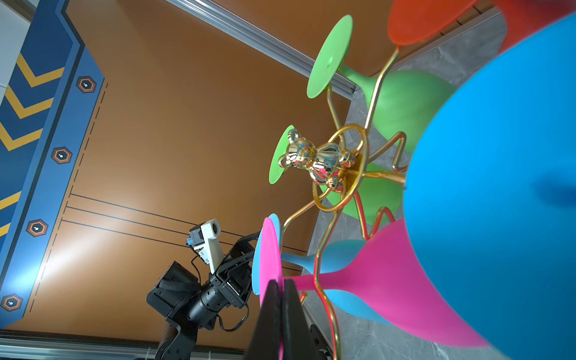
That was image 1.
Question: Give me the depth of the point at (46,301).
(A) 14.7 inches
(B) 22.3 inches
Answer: (B)

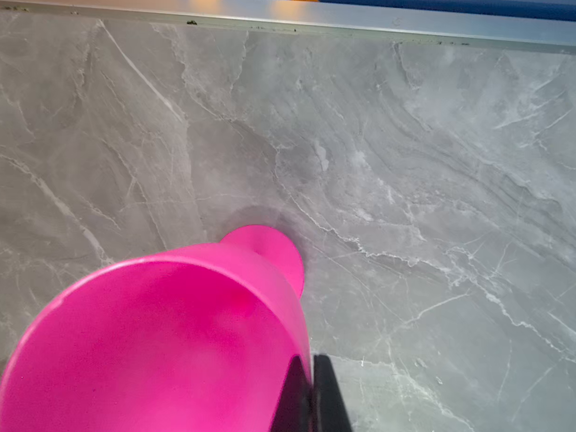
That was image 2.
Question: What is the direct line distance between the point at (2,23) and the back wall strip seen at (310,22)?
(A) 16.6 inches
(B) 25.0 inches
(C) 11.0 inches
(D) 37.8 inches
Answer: (C)

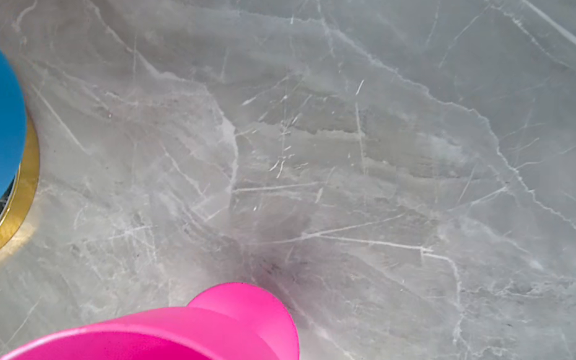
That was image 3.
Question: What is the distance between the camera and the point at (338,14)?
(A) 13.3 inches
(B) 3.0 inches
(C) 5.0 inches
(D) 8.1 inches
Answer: (A)

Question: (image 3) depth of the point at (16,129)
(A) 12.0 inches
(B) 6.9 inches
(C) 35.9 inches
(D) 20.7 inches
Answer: (B)

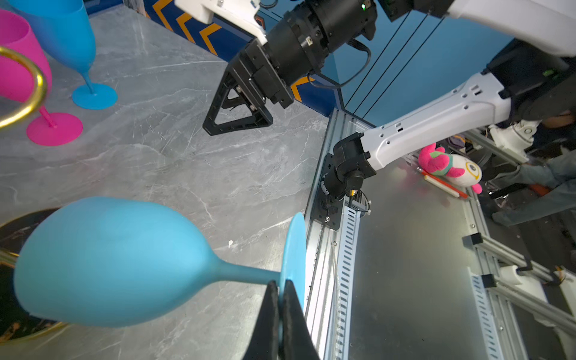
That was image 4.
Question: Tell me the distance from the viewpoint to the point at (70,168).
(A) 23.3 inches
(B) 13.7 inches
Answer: (B)

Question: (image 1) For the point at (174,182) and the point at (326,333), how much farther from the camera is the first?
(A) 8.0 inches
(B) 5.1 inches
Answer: (B)

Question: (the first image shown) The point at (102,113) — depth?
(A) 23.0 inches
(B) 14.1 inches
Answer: (A)

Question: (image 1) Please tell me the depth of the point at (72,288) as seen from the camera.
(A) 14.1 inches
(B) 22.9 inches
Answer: (B)

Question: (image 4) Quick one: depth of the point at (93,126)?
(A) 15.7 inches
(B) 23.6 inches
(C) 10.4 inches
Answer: (A)

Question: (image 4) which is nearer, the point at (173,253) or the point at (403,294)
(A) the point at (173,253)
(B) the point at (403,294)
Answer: (A)

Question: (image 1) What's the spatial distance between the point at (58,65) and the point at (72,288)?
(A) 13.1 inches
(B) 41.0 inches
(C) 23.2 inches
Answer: (C)

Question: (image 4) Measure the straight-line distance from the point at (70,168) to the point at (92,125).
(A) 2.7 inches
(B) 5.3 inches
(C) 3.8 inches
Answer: (C)

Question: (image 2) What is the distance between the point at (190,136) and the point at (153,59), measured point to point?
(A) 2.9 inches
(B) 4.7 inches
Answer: (A)

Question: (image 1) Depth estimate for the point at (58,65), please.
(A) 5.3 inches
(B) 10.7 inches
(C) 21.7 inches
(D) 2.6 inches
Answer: (C)

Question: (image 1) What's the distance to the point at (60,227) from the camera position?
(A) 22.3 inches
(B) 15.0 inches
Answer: (A)

